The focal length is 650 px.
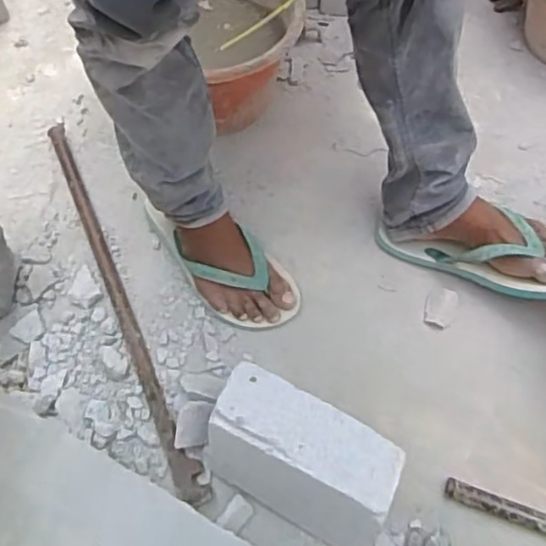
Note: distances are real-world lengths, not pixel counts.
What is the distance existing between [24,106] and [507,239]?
2.508ft

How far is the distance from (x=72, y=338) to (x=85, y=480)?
0.239 m

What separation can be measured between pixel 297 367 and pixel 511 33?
2.256ft

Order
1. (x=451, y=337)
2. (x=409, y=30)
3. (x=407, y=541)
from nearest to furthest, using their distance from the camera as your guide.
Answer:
(x=409, y=30), (x=407, y=541), (x=451, y=337)

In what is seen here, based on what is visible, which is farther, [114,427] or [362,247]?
[362,247]

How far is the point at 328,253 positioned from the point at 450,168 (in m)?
0.223

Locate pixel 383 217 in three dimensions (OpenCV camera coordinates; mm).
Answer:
(155, -79, 924)

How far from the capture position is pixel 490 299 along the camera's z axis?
900 millimetres

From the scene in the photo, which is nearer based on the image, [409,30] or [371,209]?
[409,30]

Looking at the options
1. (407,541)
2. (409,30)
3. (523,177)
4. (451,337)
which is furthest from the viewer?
(523,177)

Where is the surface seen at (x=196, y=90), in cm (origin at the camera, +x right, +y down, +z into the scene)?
(-8.4, -20.1, 69.8)

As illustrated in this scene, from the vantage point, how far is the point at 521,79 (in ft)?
3.473

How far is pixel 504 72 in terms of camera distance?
3.492 ft

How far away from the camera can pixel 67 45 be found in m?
1.081

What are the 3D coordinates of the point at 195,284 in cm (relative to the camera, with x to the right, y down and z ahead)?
(-10.4, 1.3, 88.1)

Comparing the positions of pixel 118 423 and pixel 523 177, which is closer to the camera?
pixel 118 423

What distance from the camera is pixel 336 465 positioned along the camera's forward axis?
0.680 meters

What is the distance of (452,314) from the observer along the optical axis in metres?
0.887

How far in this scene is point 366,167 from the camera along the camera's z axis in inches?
39.23

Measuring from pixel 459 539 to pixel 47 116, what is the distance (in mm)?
823

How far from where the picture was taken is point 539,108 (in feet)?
3.383

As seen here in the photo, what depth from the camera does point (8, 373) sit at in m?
0.846

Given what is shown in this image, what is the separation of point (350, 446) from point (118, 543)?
0.239m
